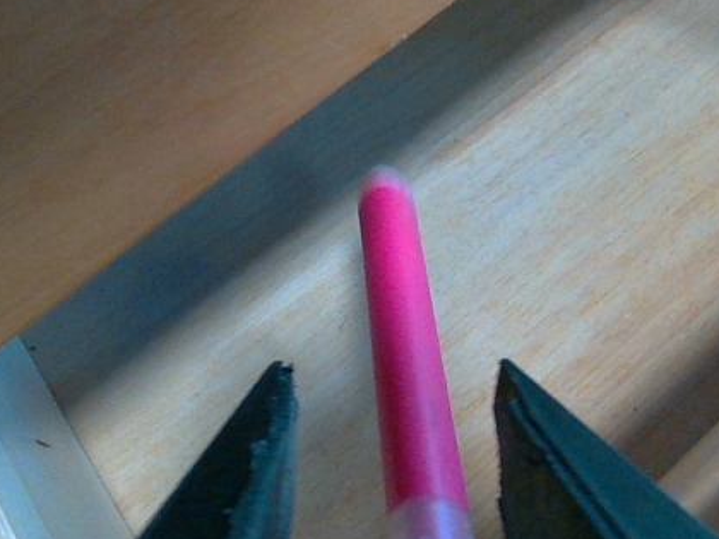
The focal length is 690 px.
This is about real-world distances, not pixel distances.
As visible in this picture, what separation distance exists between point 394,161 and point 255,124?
14.9cm

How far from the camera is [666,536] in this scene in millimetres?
69

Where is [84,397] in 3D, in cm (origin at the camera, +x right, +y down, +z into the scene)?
(-9.4, 4.4, 22.7)

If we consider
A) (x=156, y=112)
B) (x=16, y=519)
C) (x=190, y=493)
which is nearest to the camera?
(x=190, y=493)

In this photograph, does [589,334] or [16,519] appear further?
[589,334]

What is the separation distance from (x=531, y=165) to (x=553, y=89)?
0.121 feet

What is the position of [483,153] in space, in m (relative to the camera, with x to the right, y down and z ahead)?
(0.046, -0.044, 0.260)

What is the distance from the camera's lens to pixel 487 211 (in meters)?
0.248

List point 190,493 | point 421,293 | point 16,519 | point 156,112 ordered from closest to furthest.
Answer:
point 190,493 < point 156,112 < point 16,519 < point 421,293

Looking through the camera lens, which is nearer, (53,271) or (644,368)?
(53,271)

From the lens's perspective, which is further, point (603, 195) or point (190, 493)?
point (603, 195)

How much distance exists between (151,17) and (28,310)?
0.054 m

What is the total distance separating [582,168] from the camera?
25.2 cm

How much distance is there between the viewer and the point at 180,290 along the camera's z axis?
0.243m

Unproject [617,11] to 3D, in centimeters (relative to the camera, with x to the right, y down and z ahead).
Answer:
(10.6, -10.7, 28.5)

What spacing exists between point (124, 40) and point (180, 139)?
0.022m

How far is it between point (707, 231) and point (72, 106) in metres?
0.215

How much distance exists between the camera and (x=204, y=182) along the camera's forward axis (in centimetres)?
11.7

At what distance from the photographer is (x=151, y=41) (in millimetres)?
90

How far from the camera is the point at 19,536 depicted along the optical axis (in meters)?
0.142

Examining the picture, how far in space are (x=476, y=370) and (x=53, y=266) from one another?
0.493ft

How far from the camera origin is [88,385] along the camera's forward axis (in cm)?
22.9

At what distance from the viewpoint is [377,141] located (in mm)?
266
